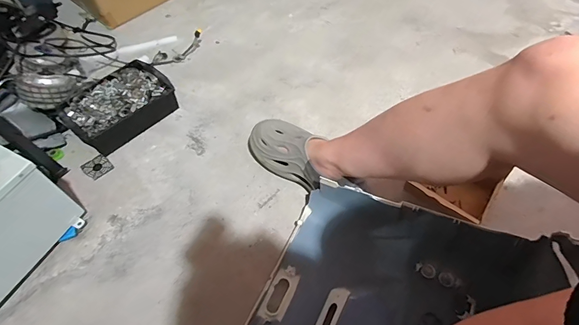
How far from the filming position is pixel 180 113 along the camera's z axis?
945mm

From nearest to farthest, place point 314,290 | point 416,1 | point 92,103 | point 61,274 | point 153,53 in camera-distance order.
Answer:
point 314,290 < point 61,274 < point 92,103 < point 153,53 < point 416,1

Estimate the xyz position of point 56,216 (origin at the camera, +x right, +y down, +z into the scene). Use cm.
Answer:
(-47.9, 11.0, 72.5)

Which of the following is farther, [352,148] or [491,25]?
[491,25]

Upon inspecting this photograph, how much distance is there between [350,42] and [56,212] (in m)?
0.888

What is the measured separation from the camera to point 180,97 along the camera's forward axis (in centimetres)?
97.7

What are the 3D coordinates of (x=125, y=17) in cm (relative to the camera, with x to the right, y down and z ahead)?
(-53.6, -47.4, 115.2)

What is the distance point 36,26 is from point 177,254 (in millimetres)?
827

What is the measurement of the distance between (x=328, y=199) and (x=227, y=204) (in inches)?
8.91

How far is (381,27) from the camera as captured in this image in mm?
1135

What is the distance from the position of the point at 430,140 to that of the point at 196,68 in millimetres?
774

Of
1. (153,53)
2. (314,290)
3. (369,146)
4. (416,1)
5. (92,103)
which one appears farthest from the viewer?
(416,1)

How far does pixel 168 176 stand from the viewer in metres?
0.842

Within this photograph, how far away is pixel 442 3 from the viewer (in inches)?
45.77

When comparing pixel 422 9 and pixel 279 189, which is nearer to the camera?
pixel 279 189

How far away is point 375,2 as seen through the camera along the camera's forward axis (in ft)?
4.026

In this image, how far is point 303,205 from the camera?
77.8cm

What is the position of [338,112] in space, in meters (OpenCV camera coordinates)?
(0.127, -0.131, 0.919)

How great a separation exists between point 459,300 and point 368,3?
3.247 feet

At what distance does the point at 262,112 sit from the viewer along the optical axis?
940 millimetres

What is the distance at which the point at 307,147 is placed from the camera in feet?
2.385

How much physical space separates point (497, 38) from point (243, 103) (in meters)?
0.783

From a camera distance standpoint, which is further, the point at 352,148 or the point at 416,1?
the point at 416,1
